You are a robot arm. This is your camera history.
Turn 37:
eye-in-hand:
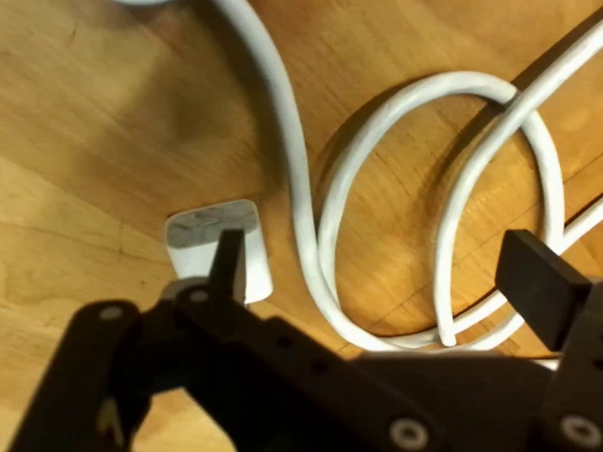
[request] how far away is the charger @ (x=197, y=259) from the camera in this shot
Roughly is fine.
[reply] 198 mm
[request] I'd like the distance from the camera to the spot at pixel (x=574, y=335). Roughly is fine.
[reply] 89 mm
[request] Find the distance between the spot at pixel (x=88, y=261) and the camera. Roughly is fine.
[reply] 216 mm
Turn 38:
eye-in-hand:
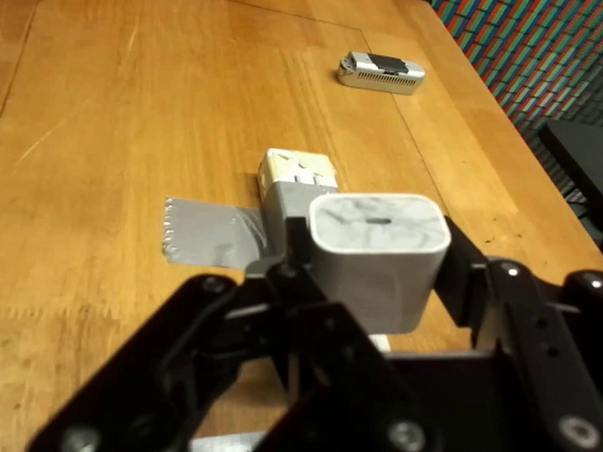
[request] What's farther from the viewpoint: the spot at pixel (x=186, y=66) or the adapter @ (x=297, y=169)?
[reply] the spot at pixel (x=186, y=66)
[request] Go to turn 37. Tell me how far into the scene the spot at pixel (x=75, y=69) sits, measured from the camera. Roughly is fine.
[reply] 166 mm
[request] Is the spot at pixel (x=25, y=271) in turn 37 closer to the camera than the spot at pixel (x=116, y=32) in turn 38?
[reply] yes
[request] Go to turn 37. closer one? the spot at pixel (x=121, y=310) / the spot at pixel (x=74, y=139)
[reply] the spot at pixel (x=121, y=310)
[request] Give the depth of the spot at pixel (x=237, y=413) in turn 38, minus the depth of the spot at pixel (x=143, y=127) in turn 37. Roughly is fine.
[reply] 28 mm
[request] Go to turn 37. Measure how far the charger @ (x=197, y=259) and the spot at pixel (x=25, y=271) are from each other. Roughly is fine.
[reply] 84 mm
